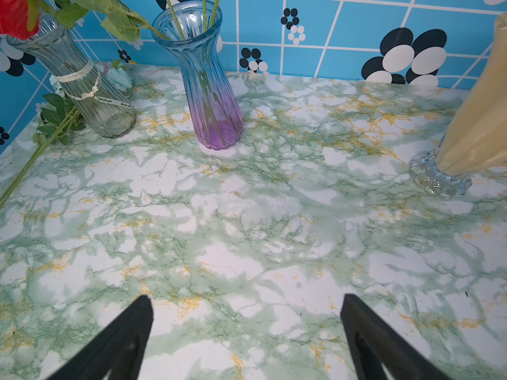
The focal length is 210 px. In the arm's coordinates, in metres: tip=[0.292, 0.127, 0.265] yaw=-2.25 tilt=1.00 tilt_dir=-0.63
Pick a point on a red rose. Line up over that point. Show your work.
Red rose: pixel (2, 16)
Where the gripper would land: (256, 317)
Error right in the image ≈ -0.263 m
Error up in the image ≈ 0.258 m
Image right, in the arm's axes = (cos(yaw), sin(yaw)) = (cos(-2.25), sin(-2.25)) = (-0.628, -0.778)
Image up, in the arm's axes = (-sin(yaw), cos(yaw)) = (0.778, -0.628)
Move = error right · image right + error up · image up = -0.263 · (-0.628, -0.778) + 0.258 · (0.778, -0.628) = (0.366, 0.043) m
New position = tip + move = (0.292, 0.127) + (0.366, 0.043) = (0.658, 0.170) m
Distance to move = √(0.366² + 0.043²) = 0.369 m
Lined up already (within 0.02 m)? 0.369 ≥ 0.02, so no
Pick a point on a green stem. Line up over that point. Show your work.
Green stem: pixel (179, 29)
Where the gripper would land: (256, 317)
Error right in the image ≈ -0.099 m
Error up in the image ≈ 0.340 m
Image right, in the arm's axes = (cos(yaw), sin(yaw)) = (cos(-2.25), sin(-2.25)) = (-0.628, -0.778)
Image up, in the arm's axes = (-sin(yaw), cos(yaw)) = (0.778, -0.628)
Move = error right · image right + error up · image up = -0.099 · (-0.628, -0.778) + 0.340 · (0.778, -0.628) = (0.327, -0.136) m
New position = tip + move = (0.292, 0.127) + (0.327, -0.136) = (0.619, -0.009) m
Distance to move = √(0.327² + (-0.136)²) = 0.354 m
Lined up already (within 0.02 m)? 0.354 ≥ 0.02, so no
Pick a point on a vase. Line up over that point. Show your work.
Vase: pixel (211, 99)
Where the gripper would land: (256, 317)
Error right in the image ≈ -0.065 m
Error up in the image ≈ 0.298 m
Image right, in the arm's axes = (cos(yaw), sin(yaw)) = (cos(-2.25), sin(-2.25)) = (-0.628, -0.778)
Image up, in the arm's axes = (-sin(yaw), cos(yaw)) = (0.778, -0.628)
Move = error right · image right + error up · image up = -0.065 · (-0.628, -0.778) + 0.298 · (0.778, -0.628) = (0.273, -0.137) m
New position = tip + move = (0.292, 0.127) + (0.273, -0.137) = (0.565, -0.010) m
Distance to move = √(0.273² + (-0.137)²) = 0.305 m
Lined up already (within 0.02 m)? 0.305 ≥ 0.02, so no
